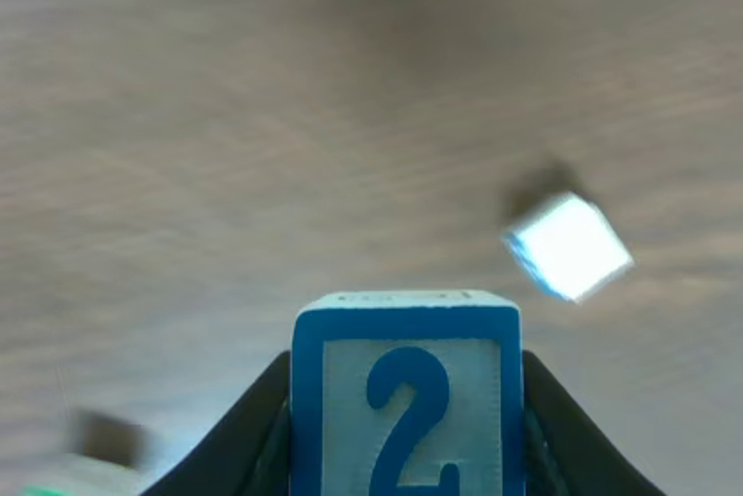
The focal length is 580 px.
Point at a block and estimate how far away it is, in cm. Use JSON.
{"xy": [407, 372], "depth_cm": 7.3}
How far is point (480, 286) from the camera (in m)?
0.259
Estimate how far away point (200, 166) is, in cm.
25.4
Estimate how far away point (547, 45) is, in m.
0.272
